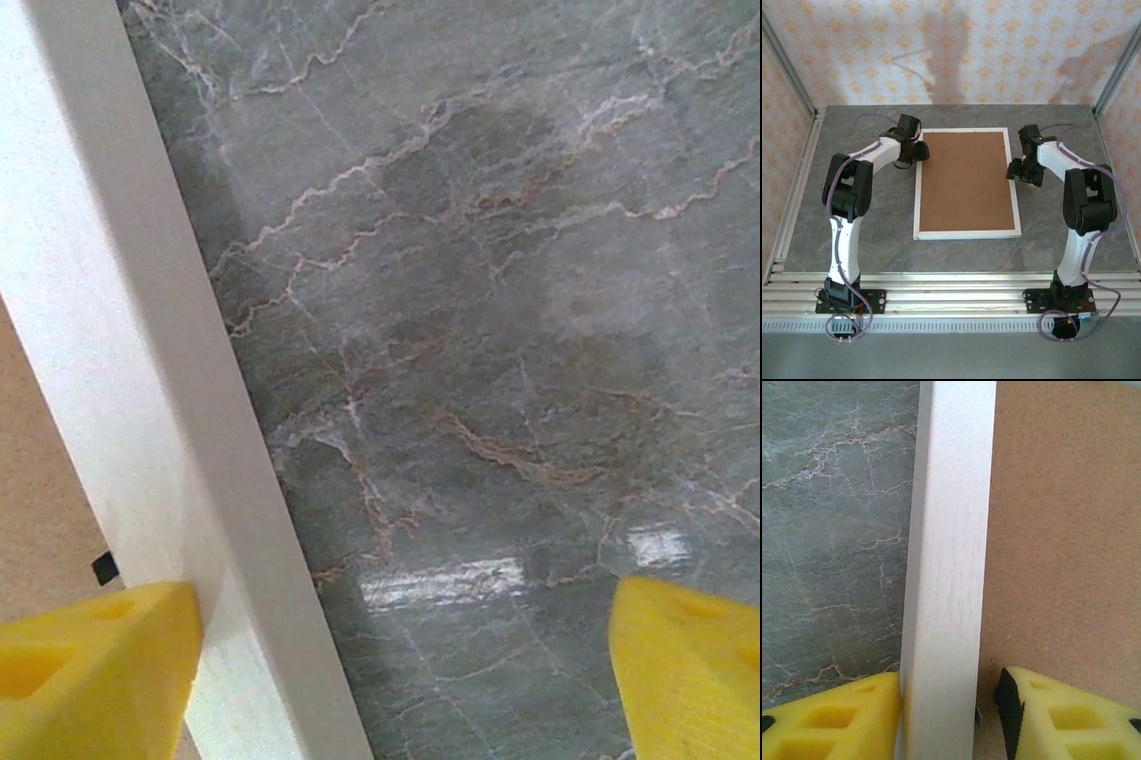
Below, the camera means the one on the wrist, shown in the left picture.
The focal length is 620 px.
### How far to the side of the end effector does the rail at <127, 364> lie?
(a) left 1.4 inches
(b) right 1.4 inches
(a) left 1.4 inches

